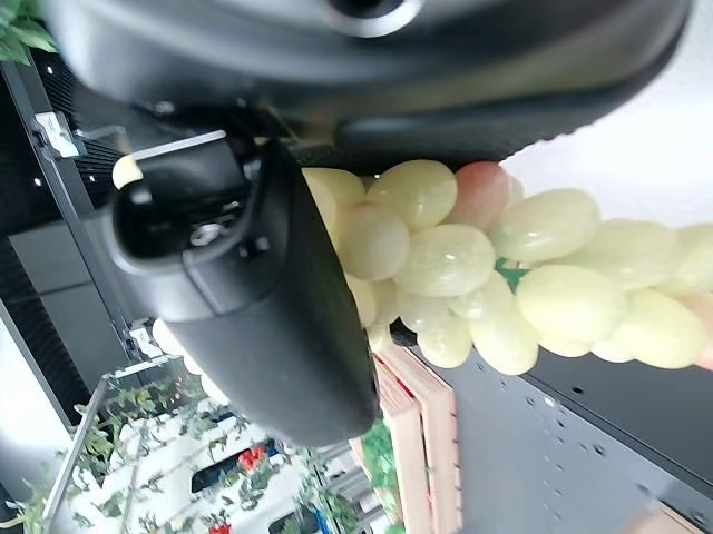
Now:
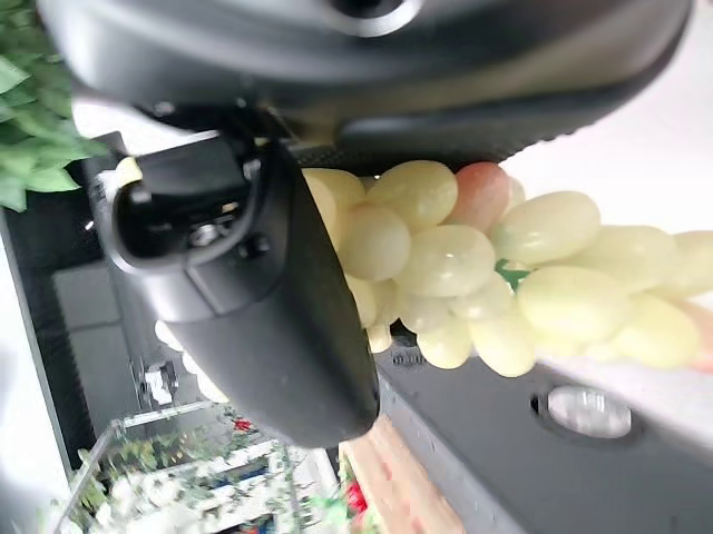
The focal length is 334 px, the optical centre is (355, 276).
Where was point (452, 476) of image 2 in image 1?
hidden
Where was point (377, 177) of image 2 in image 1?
moved
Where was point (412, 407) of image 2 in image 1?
hidden
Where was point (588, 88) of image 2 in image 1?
on the gripper
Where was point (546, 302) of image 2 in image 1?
moved
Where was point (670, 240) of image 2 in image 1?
moved
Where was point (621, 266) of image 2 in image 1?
moved
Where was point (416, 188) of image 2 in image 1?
moved
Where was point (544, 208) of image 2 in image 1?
moved
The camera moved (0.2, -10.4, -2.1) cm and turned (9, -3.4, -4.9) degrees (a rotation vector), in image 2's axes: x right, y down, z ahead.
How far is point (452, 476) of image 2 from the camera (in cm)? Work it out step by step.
In image 1: hidden, so can't triangulate
Depth ≈ 57.3 cm
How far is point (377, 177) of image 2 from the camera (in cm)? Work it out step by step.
In image 1: it moved, so can't triangulate
Depth ≈ 9.9 cm
